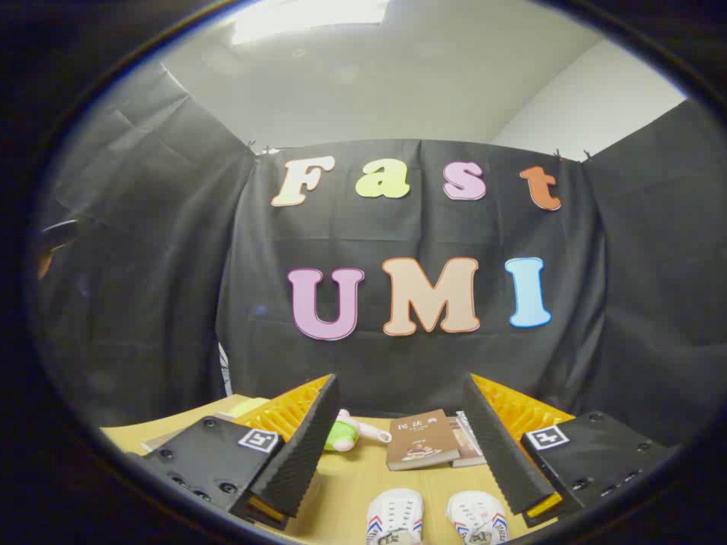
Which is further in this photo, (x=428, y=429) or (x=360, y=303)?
(x=360, y=303)

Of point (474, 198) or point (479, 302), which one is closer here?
point (479, 302)

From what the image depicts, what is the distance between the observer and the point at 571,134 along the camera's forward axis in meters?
0.867

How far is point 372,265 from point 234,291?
2.121 feet

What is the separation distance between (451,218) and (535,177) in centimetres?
56.2

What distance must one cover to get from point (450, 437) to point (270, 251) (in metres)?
1.061

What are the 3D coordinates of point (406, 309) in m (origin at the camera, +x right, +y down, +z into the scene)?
(0.161, 0.161, 0.928)

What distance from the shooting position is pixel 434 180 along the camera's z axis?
3.452 feet

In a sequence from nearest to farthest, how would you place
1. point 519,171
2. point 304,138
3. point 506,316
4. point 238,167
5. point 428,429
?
point 428,429, point 506,316, point 519,171, point 238,167, point 304,138

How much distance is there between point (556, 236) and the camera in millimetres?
851

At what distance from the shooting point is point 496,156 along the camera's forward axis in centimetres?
103.9

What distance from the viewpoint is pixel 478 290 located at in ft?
2.933

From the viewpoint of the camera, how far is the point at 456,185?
103.1cm

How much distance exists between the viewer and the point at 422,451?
0.404 m

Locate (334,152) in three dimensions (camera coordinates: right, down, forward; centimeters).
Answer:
(-18.9, -75.7, 122.6)

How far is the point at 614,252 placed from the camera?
25.50 inches

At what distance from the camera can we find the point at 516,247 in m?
0.899

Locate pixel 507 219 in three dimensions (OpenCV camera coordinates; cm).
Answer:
(61.4, -27.4, 93.2)

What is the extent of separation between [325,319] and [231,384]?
0.602m

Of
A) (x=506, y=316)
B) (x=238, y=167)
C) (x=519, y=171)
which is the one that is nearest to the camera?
(x=506, y=316)

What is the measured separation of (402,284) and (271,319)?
0.575 m

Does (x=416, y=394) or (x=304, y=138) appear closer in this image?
(x=416, y=394)

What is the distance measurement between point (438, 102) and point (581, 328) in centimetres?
208.4
